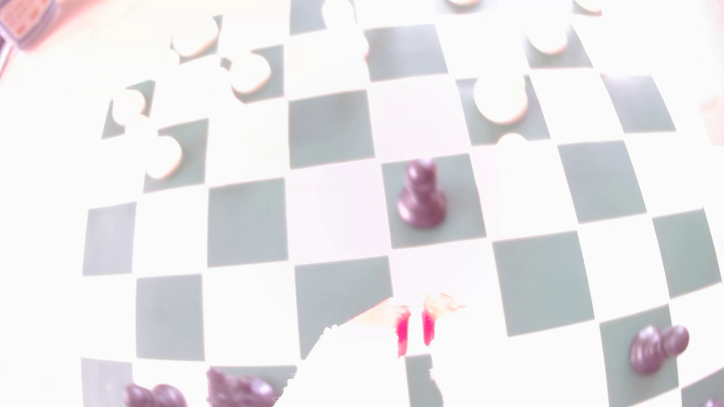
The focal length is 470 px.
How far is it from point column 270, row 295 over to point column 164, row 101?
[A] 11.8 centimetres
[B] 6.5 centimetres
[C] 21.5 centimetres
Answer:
[A] 11.8 centimetres
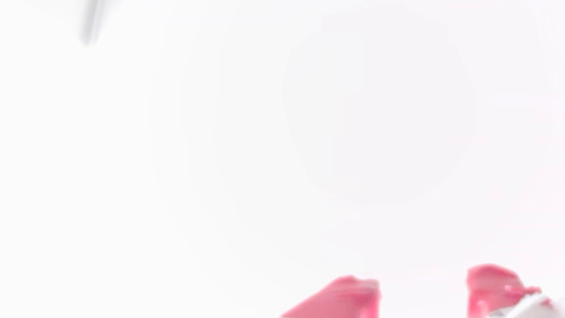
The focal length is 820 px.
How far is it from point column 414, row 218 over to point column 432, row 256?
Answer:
1.0 centimetres.
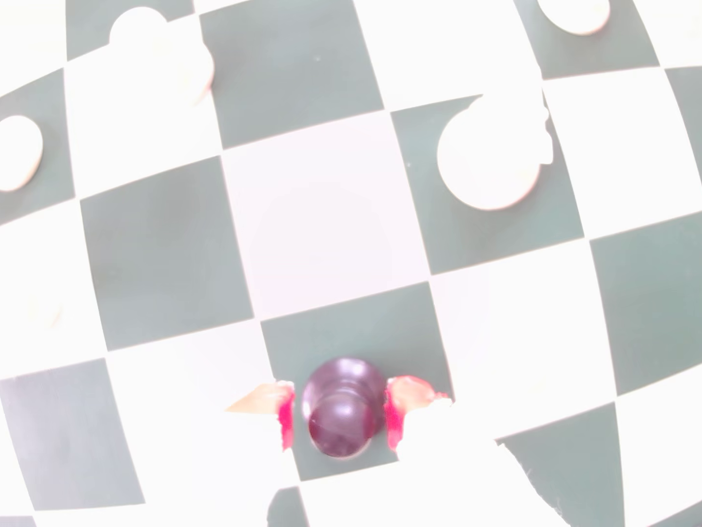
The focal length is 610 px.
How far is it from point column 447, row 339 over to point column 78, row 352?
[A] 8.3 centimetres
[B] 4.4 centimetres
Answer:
[A] 8.3 centimetres
